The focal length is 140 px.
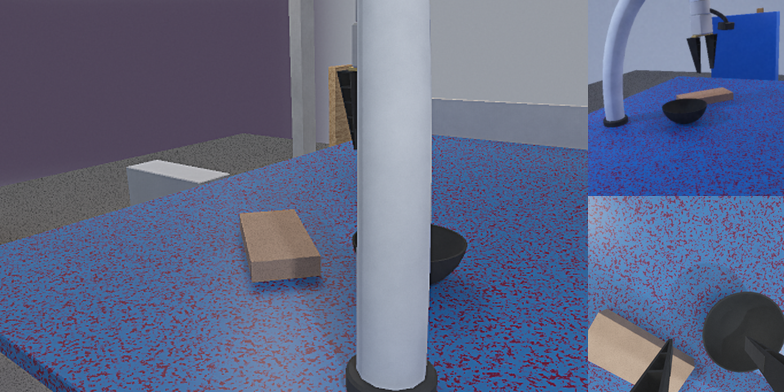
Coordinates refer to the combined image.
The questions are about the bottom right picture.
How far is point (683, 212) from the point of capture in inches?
10.97

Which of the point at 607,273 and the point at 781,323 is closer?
the point at 781,323

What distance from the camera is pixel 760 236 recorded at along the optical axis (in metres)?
0.288

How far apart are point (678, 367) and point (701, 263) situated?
8.84 inches

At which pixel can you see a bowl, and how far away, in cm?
[741, 324], 31.0 cm

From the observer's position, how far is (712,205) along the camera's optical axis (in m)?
0.278

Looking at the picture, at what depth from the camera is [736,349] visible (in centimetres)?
30.5

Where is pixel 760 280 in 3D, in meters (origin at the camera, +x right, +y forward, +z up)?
(0.164, 0.301, 0.029)

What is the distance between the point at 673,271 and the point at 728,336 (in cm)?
19.2

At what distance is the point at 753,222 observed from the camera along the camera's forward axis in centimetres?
28.4

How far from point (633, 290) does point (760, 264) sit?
0.282m

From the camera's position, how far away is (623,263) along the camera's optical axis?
29.0cm

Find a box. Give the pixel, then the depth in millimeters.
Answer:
(629,350), 283 millimeters

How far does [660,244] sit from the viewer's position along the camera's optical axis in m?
0.287

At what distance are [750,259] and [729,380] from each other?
11.36 inches

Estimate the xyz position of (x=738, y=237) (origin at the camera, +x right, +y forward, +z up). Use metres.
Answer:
(0.110, 0.288, 0.118)

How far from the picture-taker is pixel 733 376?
332 millimetres

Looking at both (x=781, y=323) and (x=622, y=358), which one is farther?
(x=622, y=358)
